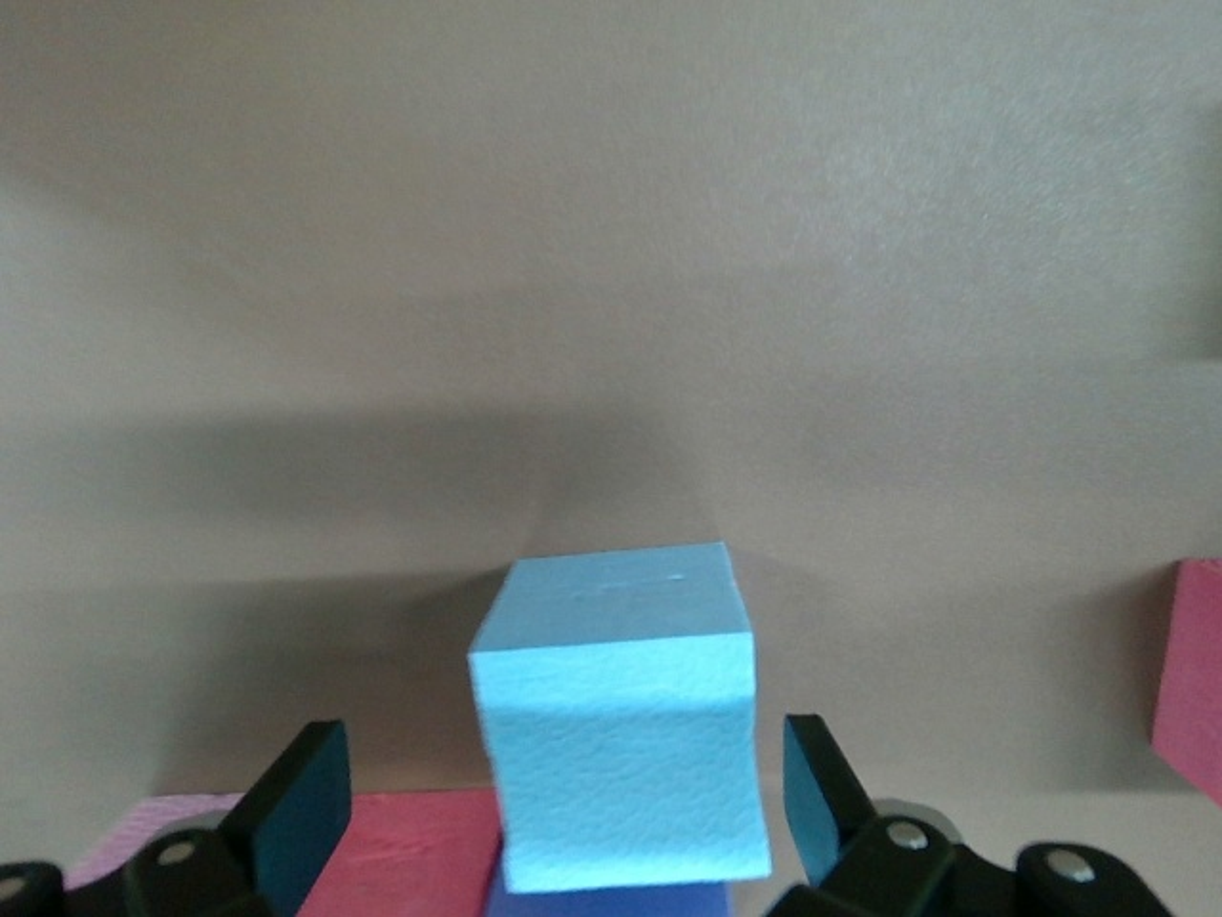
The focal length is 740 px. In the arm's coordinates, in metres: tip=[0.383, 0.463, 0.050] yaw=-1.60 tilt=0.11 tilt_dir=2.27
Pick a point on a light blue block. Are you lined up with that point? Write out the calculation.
Light blue block: at (613, 660)
Spot straight below the gripper: (567, 730)
Offset right in the picture ≈ 0.012 m
Offset up in the picture ≈ 0.024 m
Picture right, in the arm's axes = (cos(yaw), sin(yaw)) = (cos(-1.60), sin(-1.60)) = (-0.029, -1.000)
Picture up, in the arm's axes = (-sin(yaw), cos(yaw)) = (1.000, -0.029)
Move = offset right × picture right + offset up × picture up = 0.012 × (-0.029, -1.000) + 0.024 × (1.000, -0.029) = (0.024, -0.013) m
Target = tip + move = (0.383, 0.463) + (0.024, -0.013) = (0.407, 0.450) m
Length of the move = √(0.024² + (-0.013)²) = 0.027 m
Lined up (within 0.02 m)? 0.027 ≥ 0.02, so no
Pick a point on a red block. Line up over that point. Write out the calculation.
Red block: at (1190, 696)
Spot straight below the gripper: (567, 730)
Offset right in the picture ≈ 0.164 m
Offset up in the picture ≈ -0.011 m, after correcting for the viewing angle (in raw pixels, the point is above the landing spot)
Picture right, in the arm's axes = (cos(yaw), sin(yaw)) = (cos(-1.60), sin(-1.60)) = (-0.029, -1.000)
Picture up, in the arm's axes = (-sin(yaw), cos(yaw)) = (1.000, -0.029)
Move = offset right × picture right + offset up × picture up = 0.164 × (-0.029, -1.000) + (-0.011) × (1.000, -0.029) = (-0.016, -0.164) m
Target = tip + move = (0.383, 0.463) + (-0.016, -0.164) = (0.367, 0.299) m
Length of the move = √((-0.016)² + (-0.164)²) = 0.165 m
Lined up already (within 0.02 m)? 0.165 ≥ 0.02, so no
